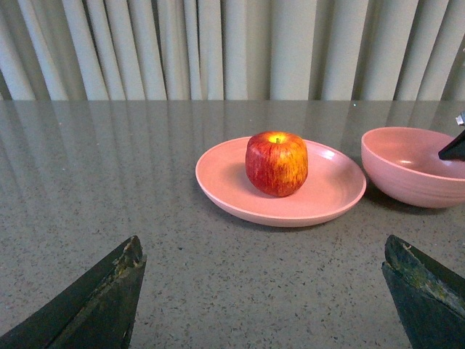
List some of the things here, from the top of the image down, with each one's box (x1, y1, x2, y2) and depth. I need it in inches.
white curtain: [0, 0, 465, 100], 26.3 in
pink bowl: [361, 127, 465, 208], 15.1 in
red apple: [246, 131, 308, 197], 11.7 in
pink plate: [195, 137, 366, 227], 13.9 in

